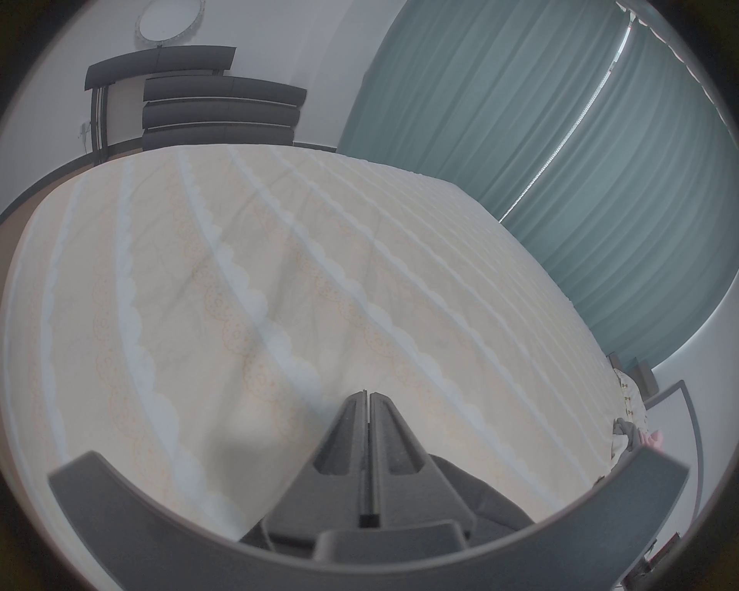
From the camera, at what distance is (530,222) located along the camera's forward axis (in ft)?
3.271

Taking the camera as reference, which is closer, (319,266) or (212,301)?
(212,301)

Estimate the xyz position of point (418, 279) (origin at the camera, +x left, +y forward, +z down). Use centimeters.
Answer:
(-5.4, 21.6, -1.8)

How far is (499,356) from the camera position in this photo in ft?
0.650

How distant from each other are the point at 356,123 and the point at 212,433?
2263 mm

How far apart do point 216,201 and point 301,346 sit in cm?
18.0

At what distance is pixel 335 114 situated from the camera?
1433mm

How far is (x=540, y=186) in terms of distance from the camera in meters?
0.871

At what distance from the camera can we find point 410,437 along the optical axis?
0.062 meters

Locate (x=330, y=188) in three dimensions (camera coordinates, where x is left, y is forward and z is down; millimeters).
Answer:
(57, 274, -160)

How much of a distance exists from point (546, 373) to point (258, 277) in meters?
0.383

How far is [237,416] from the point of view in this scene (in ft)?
0.263

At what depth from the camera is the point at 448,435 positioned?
119 millimetres

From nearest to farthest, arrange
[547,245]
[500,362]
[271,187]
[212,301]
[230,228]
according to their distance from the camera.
[212,301], [230,228], [500,362], [271,187], [547,245]

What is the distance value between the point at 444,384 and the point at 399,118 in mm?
1917

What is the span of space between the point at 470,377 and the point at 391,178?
0.472 metres

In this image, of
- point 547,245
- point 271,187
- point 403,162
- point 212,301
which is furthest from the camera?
point 403,162

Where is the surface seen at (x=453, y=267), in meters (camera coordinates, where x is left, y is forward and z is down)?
(-0.122, 0.274, -0.040)

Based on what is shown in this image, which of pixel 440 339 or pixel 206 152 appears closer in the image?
pixel 440 339

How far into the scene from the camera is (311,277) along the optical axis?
156mm

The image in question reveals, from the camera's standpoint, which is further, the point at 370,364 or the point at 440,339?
the point at 440,339

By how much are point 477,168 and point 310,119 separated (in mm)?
1440

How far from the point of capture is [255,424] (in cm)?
8.2
